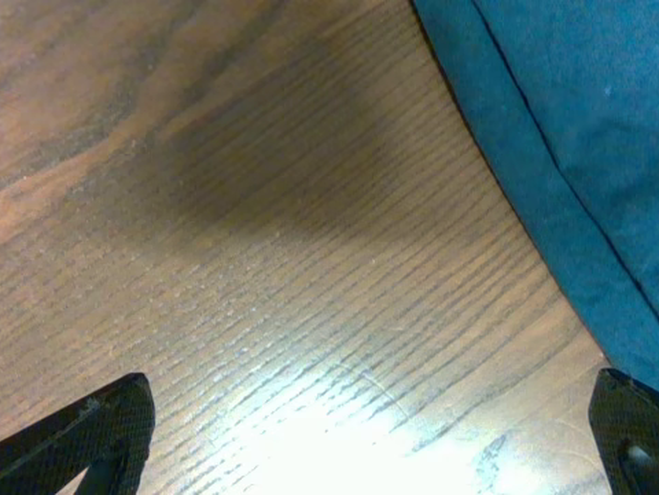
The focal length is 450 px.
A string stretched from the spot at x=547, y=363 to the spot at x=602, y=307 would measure 0.033m.
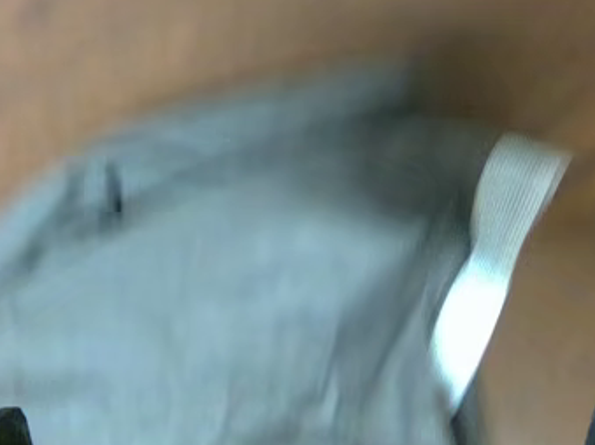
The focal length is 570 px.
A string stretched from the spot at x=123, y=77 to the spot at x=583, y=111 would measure 0.237m.
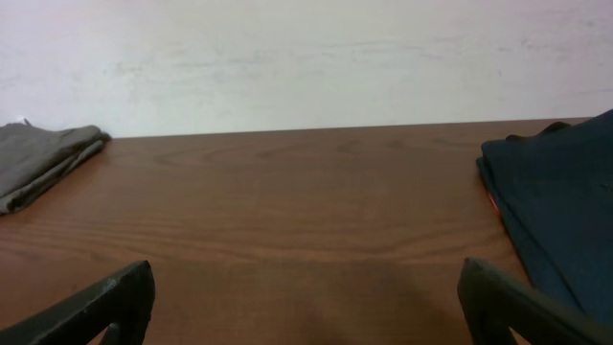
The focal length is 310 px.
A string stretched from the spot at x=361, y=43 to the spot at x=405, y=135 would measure 0.175m.
